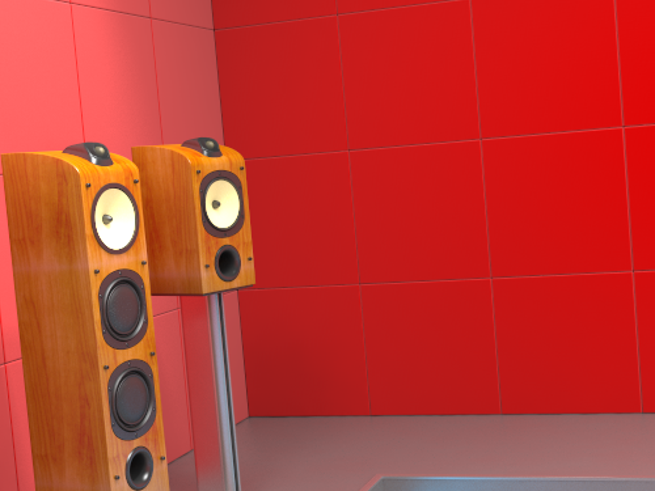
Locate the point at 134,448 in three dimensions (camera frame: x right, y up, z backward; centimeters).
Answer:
(-44, -46, -267)

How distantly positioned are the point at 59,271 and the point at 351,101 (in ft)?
6.23

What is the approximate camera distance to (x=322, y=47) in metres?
4.30

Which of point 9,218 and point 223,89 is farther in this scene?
point 223,89

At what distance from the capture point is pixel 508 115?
13.4 feet

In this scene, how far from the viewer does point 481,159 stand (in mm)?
4136

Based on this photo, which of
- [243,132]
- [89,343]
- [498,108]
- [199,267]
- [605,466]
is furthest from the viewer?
[243,132]

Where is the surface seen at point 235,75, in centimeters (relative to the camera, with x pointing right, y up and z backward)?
(-35, 65, -443)

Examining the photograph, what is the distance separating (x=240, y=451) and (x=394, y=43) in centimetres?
155

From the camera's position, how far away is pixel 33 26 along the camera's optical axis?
3.31 meters

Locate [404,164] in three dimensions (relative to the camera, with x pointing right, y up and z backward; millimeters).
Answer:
(280, 297, -4234)

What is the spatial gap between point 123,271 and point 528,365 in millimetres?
1937

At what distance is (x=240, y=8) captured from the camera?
4.39m

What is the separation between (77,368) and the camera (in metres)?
2.61

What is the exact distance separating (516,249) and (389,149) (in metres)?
0.59

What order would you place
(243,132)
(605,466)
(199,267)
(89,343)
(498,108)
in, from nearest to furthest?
(89,343)
(199,267)
(605,466)
(498,108)
(243,132)

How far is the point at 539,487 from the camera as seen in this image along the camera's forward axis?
3360 millimetres

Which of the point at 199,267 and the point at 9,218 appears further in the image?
the point at 199,267

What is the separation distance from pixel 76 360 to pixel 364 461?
4.49 ft

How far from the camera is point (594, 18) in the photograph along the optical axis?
396 centimetres

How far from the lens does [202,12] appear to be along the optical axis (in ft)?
14.3

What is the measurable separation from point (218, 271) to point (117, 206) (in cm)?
50

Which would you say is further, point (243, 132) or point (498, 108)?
point (243, 132)
